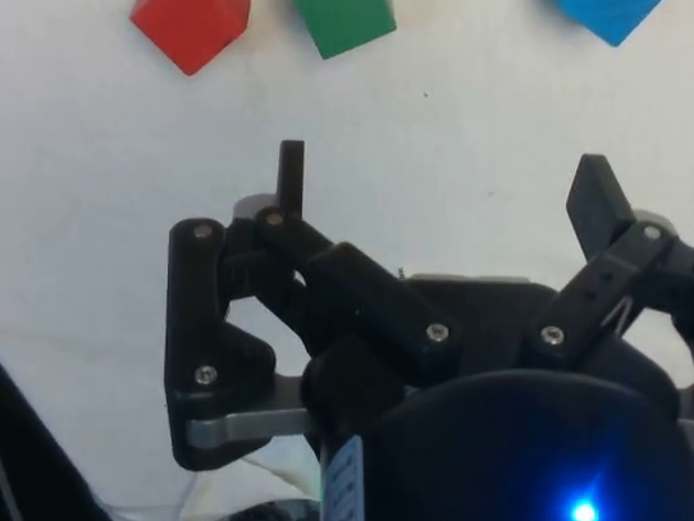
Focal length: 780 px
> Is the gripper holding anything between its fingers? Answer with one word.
No
> The point at (135,14) nearer to the lens than the point at (96,398)?
yes
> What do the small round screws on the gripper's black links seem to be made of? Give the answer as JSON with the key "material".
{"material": "metal"}
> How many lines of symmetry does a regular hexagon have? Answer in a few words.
Six lines of symmetry
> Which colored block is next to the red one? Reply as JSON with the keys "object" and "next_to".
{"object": "green block", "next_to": "red block"}
